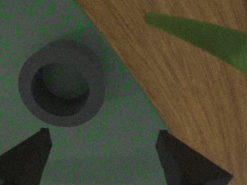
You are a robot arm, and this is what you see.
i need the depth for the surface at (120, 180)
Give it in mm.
About 381mm
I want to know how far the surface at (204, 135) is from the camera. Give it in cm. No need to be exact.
About 166cm
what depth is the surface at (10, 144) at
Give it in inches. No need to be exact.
About 12in
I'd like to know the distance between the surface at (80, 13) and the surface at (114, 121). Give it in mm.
About 181mm
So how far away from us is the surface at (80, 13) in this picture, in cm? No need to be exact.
About 20cm
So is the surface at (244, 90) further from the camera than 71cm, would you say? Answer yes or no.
Yes
